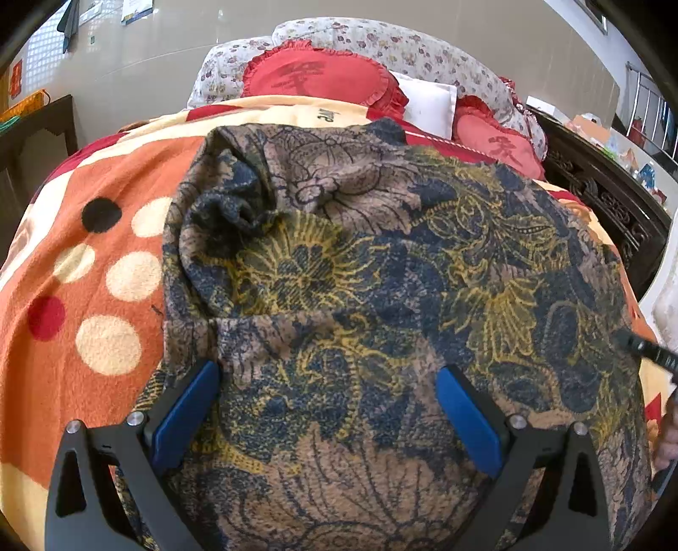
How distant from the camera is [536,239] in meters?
0.153

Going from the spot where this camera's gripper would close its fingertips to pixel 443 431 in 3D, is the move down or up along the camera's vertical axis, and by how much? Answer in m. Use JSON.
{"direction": "down", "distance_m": 0.024}

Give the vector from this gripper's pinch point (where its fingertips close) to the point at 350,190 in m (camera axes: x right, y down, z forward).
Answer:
(0.013, -0.091, 0.009)

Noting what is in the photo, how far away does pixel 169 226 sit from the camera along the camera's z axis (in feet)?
0.337

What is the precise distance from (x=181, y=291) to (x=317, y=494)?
9.4 centimetres

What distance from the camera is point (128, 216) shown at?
0.411 feet

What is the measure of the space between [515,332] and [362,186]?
0.125 metres

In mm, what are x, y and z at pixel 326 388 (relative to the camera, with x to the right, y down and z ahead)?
(-1, 37, 93)

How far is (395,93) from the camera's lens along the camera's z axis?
1.503 ft

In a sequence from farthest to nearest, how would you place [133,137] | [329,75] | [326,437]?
[329,75] → [133,137] → [326,437]

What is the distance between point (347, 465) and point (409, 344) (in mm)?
60

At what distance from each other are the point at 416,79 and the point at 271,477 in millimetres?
881

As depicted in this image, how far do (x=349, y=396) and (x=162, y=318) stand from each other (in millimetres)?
91

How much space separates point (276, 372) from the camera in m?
0.094

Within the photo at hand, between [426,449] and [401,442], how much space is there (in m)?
0.012

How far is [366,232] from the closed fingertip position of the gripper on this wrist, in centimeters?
7.0

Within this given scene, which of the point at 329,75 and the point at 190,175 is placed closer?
the point at 190,175

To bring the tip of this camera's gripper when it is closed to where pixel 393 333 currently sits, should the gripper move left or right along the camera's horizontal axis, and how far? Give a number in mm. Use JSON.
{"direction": "right", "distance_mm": 30}

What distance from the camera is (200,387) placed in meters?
0.080

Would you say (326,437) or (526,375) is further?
(526,375)

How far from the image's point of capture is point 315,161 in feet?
0.464

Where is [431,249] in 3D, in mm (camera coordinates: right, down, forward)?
(59, -23, 139)

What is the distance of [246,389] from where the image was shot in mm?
91

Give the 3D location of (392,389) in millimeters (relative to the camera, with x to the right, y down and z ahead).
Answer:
(26, 41, 98)

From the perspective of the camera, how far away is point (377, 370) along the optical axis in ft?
0.334

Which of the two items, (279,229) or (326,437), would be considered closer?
(326,437)

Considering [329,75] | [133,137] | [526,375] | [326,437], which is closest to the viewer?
[326,437]
